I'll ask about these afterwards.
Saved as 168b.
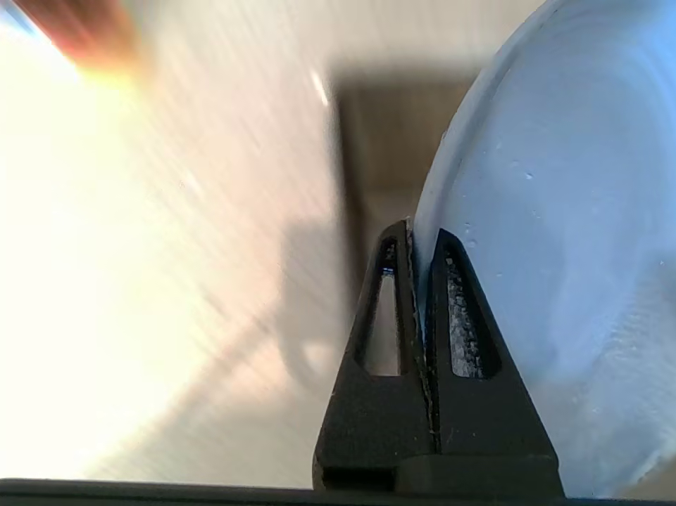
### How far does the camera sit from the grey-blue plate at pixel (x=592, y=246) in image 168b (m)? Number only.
0.172

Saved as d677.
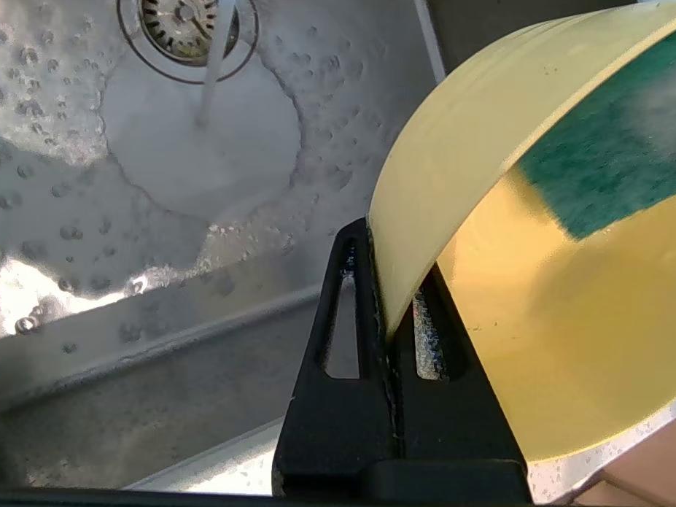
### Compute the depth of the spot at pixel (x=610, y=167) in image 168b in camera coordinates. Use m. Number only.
0.163

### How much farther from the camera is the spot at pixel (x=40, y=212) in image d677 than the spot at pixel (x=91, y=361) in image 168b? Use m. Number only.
0.115

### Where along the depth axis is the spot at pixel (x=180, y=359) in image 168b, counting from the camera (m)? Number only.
0.244

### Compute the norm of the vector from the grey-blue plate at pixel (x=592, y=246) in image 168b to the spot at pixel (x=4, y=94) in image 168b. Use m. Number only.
0.350

